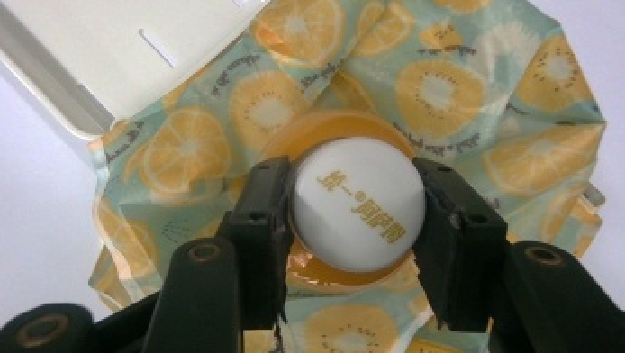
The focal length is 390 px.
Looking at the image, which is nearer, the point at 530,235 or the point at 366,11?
the point at 530,235

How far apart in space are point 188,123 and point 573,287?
16.7 centimetres

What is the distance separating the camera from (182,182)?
0.578 feet

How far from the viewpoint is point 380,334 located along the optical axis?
19.8 cm

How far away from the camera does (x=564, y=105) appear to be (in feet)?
0.611

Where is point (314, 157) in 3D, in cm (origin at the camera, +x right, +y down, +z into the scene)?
(0.0, -0.5, 9.4)

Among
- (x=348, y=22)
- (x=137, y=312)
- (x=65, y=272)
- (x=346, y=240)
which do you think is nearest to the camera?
(x=137, y=312)

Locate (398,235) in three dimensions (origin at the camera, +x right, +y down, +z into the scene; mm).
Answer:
(20, 14, 92)

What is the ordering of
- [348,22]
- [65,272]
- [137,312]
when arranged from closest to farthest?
1. [137,312]
2. [348,22]
3. [65,272]

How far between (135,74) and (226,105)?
0.336ft

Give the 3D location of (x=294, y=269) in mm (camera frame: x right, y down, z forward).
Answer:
(-5, 27, 113)

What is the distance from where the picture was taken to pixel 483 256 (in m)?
0.076

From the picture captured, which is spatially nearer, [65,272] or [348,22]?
[348,22]

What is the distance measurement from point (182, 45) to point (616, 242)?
34.4 centimetres

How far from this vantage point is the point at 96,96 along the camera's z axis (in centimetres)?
26.4

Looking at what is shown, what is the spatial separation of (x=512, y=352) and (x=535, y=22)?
18.5 cm

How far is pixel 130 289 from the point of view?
0.219m

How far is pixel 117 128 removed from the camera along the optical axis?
0.211 meters

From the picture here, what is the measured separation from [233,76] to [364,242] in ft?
0.474

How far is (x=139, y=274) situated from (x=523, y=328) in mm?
200

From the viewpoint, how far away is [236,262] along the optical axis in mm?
69

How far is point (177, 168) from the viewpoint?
7.03 inches

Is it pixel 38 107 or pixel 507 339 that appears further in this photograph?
pixel 38 107
